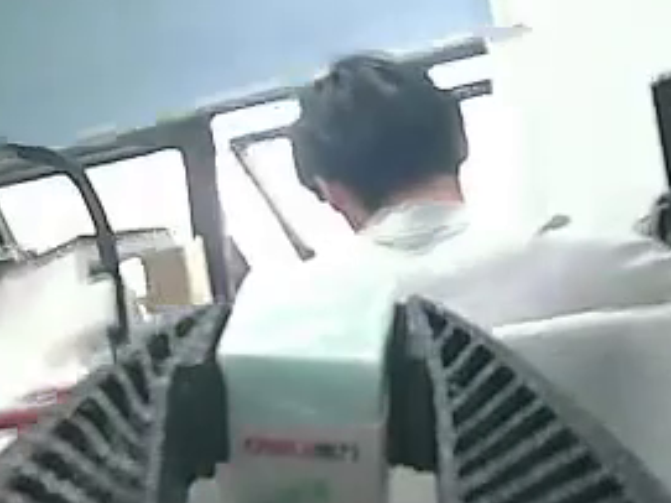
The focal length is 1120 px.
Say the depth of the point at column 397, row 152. That's 108.8cm.
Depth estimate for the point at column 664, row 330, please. Maybe 66.5cm.
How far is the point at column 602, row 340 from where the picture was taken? I'd say 66.5cm.
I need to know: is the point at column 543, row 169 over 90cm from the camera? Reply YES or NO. YES
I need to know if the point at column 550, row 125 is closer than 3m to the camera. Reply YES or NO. YES
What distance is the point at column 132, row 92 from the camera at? The camera is 253.9cm from the point at column 132, row 92.
